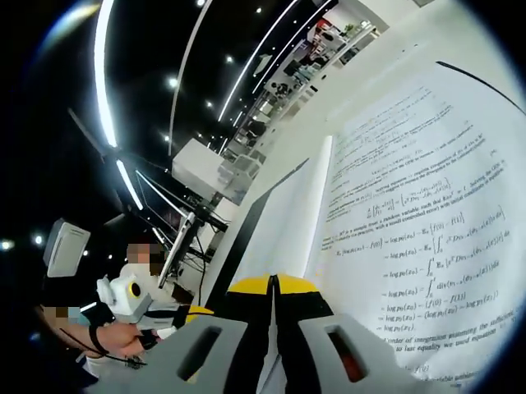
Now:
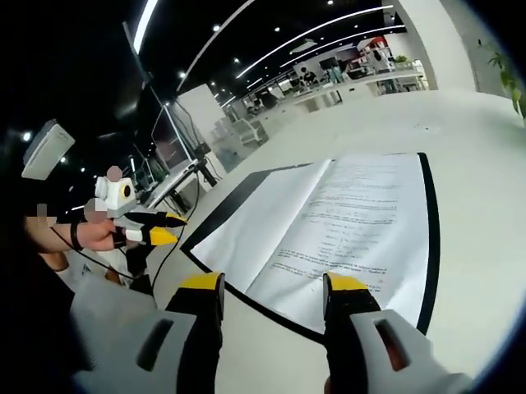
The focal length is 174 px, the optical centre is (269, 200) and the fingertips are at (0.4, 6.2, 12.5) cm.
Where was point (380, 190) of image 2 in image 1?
[431, 126]
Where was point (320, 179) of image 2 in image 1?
[329, 163]
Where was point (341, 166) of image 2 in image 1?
[350, 134]
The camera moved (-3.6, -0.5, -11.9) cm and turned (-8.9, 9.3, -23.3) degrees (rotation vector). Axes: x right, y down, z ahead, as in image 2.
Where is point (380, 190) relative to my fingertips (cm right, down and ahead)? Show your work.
Same point in image 1: (431, 126)
Lens distortion: too large to triangulate
Estimated depth: about 20.6 cm
Right of the camera: about 15.5 cm
Down from the camera: about -1.4 cm
From the fingertips = (right, down, depth) - fingertips = (15.5, -1.4, 20.6) - (0.4, 6.2, 12.5) = (15.1, -7.6, 8.1) cm
Between the fingers? no
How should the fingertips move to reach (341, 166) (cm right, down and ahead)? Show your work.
Same point in image 1: (350, 134)
Lens distortion: noticeable, but triangulation still works here
Corrected for the turn = (350, 134) rotated by (8.9, -9.3, 23.3) degrees = (346, 140)
Shift in y = 140 - 166 = -26 px
Pixels from centre = 140 - 200 = -60 px
Depth = (focal length * move down - pixels from centre * move ahead) / shift = (174 * (-0.5) - (-60) * (-11.9)) / (-26) = (-87 - 714) / (-26) = -801 / (-26) = 30.8 cm
Right of the camera: about 13.8 cm
Down from the camera: about -6.6 cm
From the fingertips = (right, down, depth) - fingertips = (13.8, -6.6, 30.8) - (0.4, 6.2, 12.5) = (13.4, -12.8, 18.3) cm
Between the fingers? no
